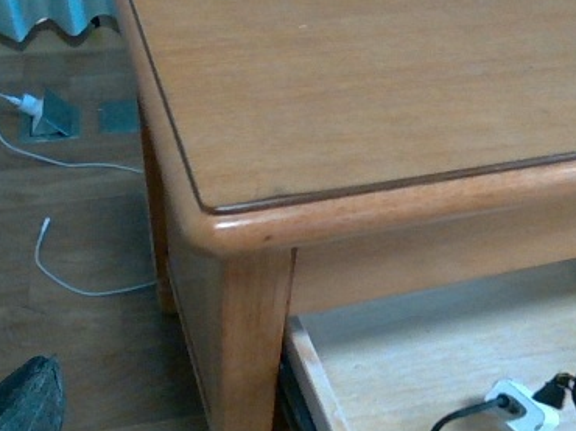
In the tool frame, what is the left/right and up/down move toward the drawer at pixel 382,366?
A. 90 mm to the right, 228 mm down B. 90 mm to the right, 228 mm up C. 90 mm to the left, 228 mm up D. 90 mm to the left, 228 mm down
A
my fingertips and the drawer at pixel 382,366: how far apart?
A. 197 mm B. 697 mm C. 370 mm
C
